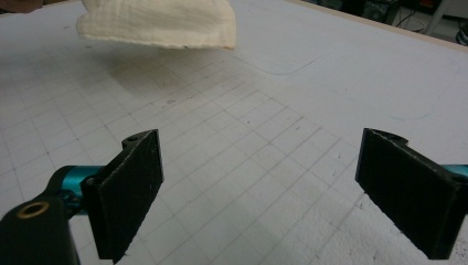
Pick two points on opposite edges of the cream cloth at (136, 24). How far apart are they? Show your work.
Real size ≈ 14.7 cm
Edges: (76, 24), (235, 24)
Size in pixels = 235 - 76 = 159 px
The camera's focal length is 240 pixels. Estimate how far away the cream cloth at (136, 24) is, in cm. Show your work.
Distance = focal length · real size / size in pixels = 240 · 14.7 / 159 = 22.2 cm
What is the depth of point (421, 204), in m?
0.07
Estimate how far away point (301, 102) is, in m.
0.24
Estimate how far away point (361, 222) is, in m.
0.15
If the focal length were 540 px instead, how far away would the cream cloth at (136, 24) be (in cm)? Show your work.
Distance = focal length · real size / size in pixels = 540 · 14.7 / 159 = 49.9 cm
